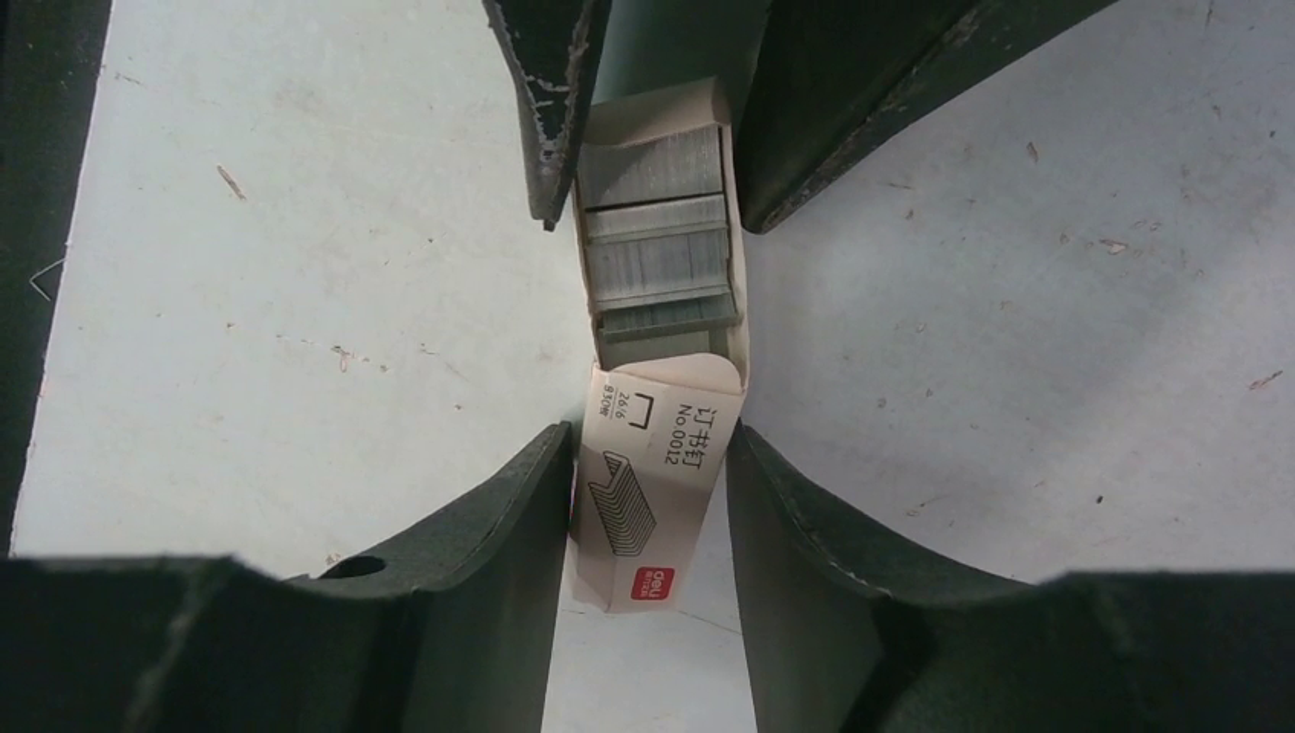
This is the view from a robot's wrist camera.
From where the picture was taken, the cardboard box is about 0.122 m away.
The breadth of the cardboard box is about 0.027 m.
